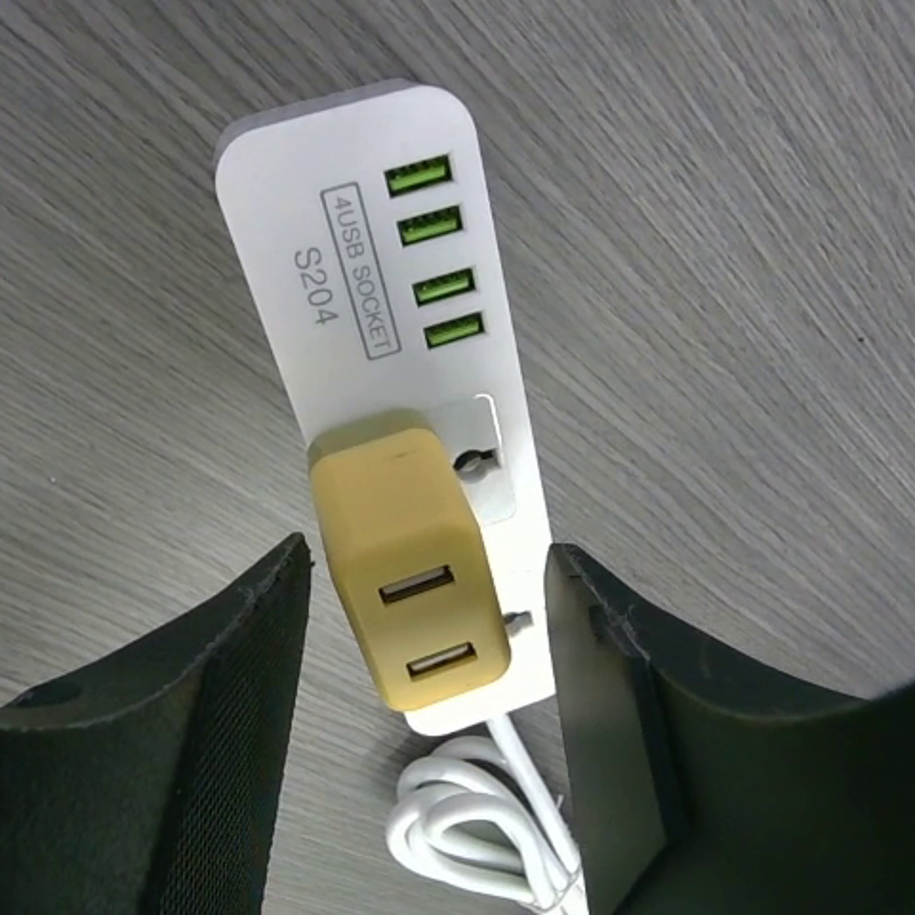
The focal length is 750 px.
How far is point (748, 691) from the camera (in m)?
0.075
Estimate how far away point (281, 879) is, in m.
0.261
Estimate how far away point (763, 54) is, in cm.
17.5
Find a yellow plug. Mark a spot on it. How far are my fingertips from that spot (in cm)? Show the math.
Where the fingertips would meet: at (432, 553), depth ≈ 14.9 cm
Yellow plug: at (399, 525), depth ≈ 12.2 cm
Ahead = object depth − fingertip depth = 12.2 − 14.9 = -2.7 cm
Right of the fingertips ≈ -0.5 cm
Down from the fingertips ≈ -0.8 cm
Straight-line distance = √(ahead² + right² + down²) = √((-2.7)² + (-0.5)² + (-0.8)²) = 2.9 cm
